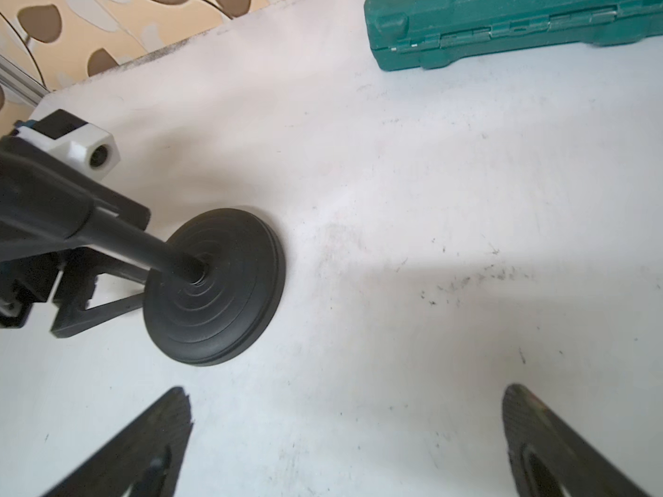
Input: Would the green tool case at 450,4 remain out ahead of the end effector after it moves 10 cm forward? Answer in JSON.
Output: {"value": true}
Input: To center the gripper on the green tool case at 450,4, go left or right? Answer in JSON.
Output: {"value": "right"}
